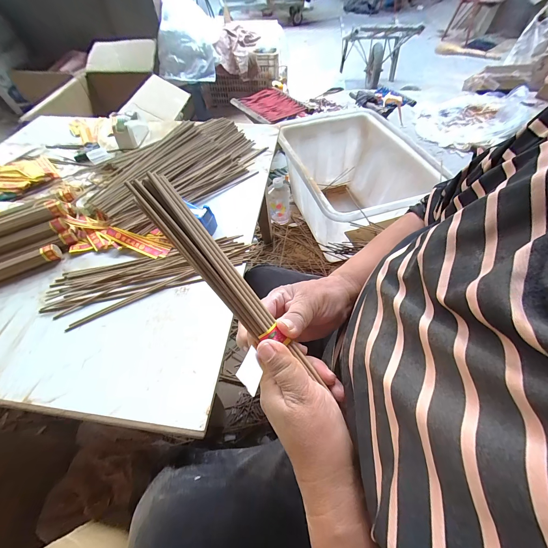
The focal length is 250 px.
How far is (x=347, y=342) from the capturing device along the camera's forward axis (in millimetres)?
216

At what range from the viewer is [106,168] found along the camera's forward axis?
0.629 meters

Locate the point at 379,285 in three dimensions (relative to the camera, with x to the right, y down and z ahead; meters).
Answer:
(0.089, 0.009, 0.214)

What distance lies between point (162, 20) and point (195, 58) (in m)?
0.451

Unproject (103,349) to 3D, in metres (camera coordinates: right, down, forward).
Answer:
(-0.256, 0.113, 0.379)

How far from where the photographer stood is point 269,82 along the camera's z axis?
5.285 ft

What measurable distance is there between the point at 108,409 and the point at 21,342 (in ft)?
0.618

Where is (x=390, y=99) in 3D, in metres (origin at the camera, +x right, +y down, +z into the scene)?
(0.590, -0.883, 1.283)

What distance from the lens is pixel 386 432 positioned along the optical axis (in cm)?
15.0

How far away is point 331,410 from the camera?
181 mm

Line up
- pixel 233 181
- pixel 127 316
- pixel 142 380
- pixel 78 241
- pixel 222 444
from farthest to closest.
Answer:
pixel 222 444, pixel 233 181, pixel 78 241, pixel 127 316, pixel 142 380

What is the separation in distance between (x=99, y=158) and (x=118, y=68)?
868 mm

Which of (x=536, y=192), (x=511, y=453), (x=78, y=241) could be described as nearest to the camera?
(x=511, y=453)

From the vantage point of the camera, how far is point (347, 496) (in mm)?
162

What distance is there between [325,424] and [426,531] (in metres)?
0.069

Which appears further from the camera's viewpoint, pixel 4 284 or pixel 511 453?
pixel 4 284

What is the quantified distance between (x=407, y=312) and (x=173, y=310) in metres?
0.341

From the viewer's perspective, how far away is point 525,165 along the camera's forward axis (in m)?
0.158

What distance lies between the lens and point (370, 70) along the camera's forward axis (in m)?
2.009

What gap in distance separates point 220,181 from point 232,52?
1456 millimetres

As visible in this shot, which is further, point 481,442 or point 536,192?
point 536,192

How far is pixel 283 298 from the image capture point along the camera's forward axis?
25.2 cm
